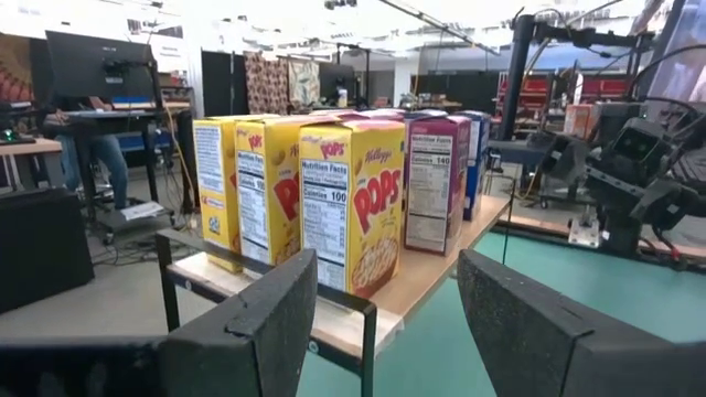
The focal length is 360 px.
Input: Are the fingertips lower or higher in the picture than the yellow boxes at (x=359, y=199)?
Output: lower
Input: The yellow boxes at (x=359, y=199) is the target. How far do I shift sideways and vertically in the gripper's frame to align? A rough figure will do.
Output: left 0.01 m, then down 0.02 m
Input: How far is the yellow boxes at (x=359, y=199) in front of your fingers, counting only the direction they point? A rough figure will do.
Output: 0.12 m
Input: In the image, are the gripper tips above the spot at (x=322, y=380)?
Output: yes
